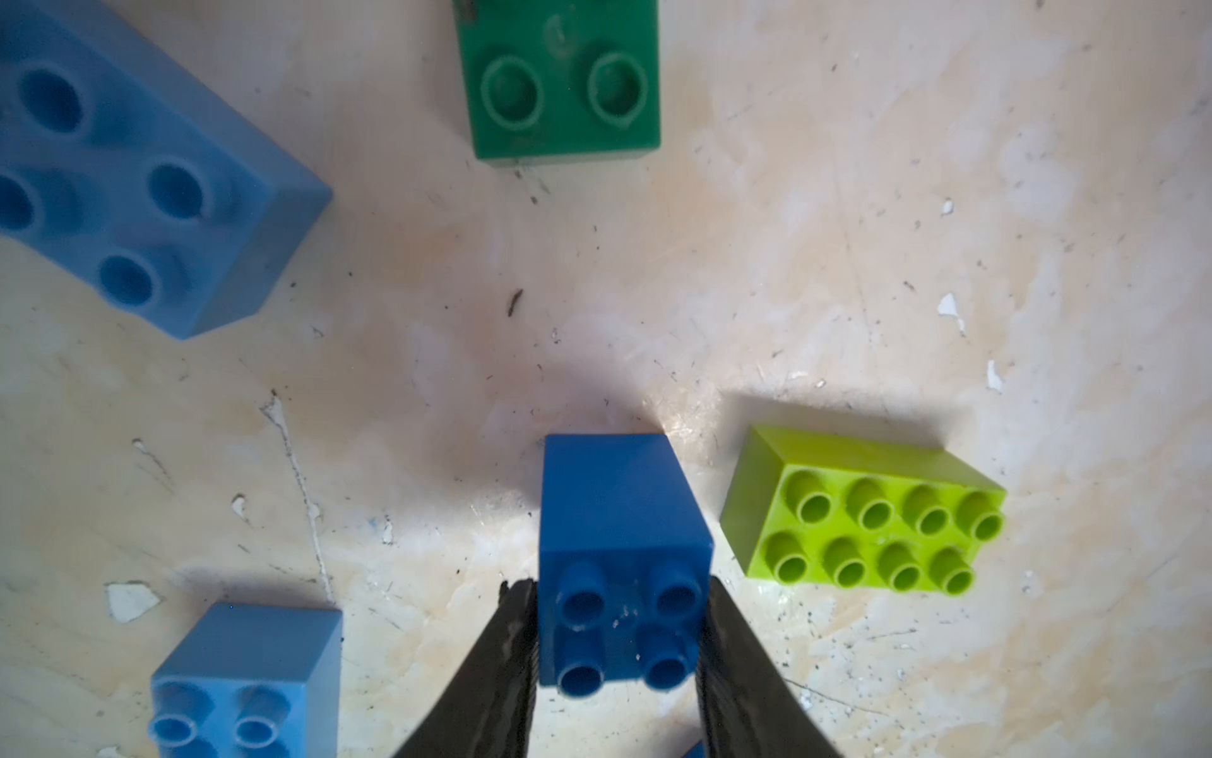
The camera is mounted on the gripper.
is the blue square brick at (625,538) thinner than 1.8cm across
nope

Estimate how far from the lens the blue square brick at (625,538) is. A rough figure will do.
The blue square brick at (625,538) sits about 3in away.

